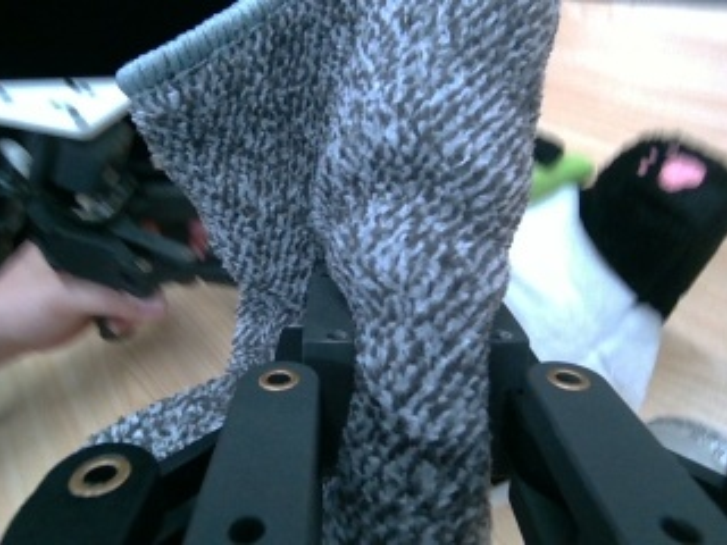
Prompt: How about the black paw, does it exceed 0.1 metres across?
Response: No

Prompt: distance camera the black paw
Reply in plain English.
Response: 0.167 metres.

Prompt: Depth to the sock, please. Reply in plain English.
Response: Maybe 0.076 metres.

